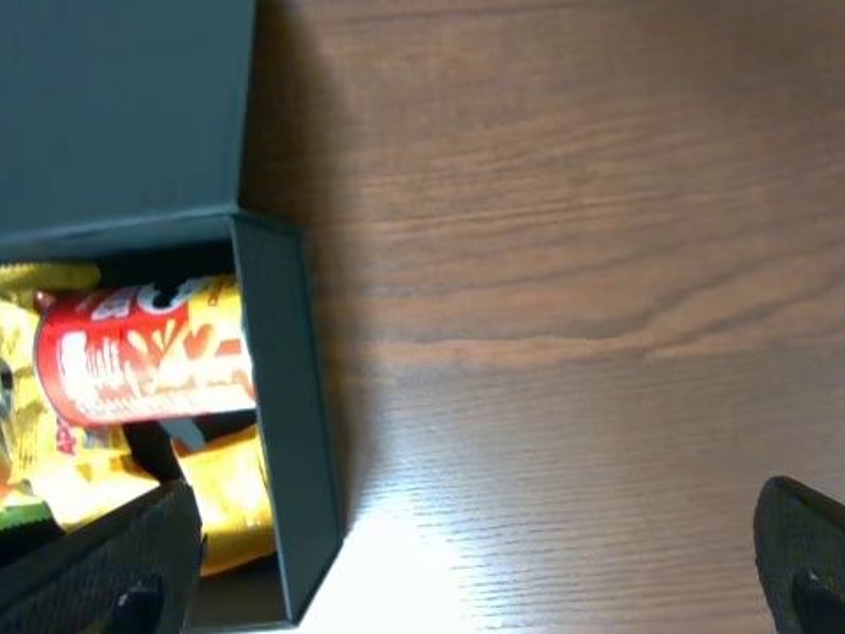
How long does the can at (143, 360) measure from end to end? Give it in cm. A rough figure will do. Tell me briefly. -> 9 cm or so.
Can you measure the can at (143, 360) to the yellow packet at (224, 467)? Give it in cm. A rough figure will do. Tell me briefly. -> About 7 cm.
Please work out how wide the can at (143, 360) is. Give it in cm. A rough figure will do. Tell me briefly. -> I'd say 6 cm.
